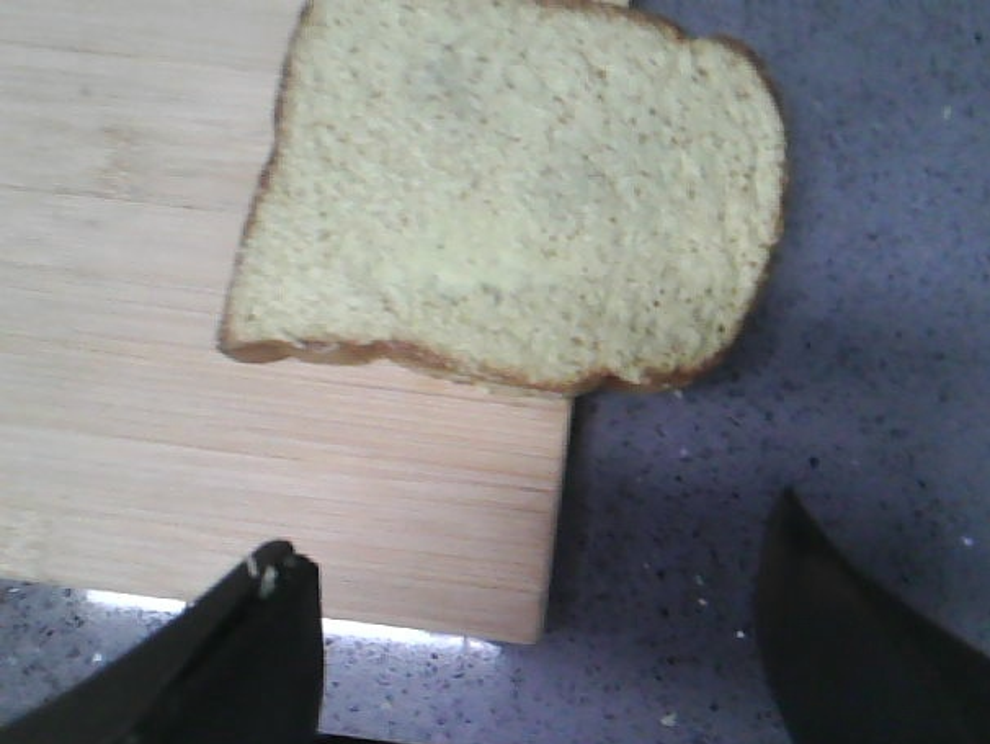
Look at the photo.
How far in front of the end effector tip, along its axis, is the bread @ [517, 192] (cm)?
12.5

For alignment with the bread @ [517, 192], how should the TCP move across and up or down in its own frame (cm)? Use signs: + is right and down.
[-0.4, -4.0]

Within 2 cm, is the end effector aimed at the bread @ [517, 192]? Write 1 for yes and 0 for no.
0

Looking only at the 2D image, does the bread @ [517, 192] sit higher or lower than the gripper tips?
higher

